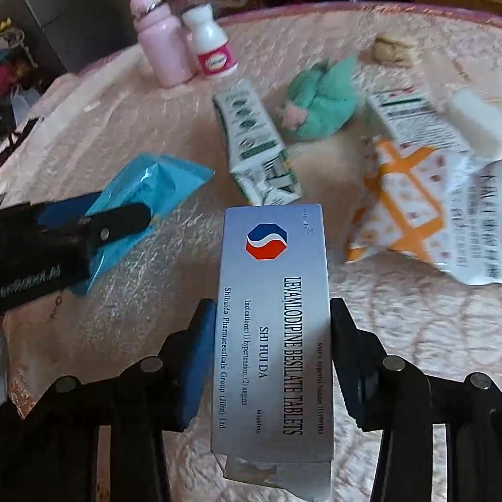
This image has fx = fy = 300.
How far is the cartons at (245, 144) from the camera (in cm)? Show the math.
Actual span ≈ 3.3 cm
Endpoints: (227, 152), (278, 133)
Span in pixels = √((278 - 227)² + (152 - 133)²) = 54 px
Depth = focal length · actual span / span in pixels = 300 · 3.3 / 54 = 18.3 cm
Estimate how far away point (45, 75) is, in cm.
114.1
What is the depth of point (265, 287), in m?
0.113
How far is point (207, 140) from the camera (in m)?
0.287
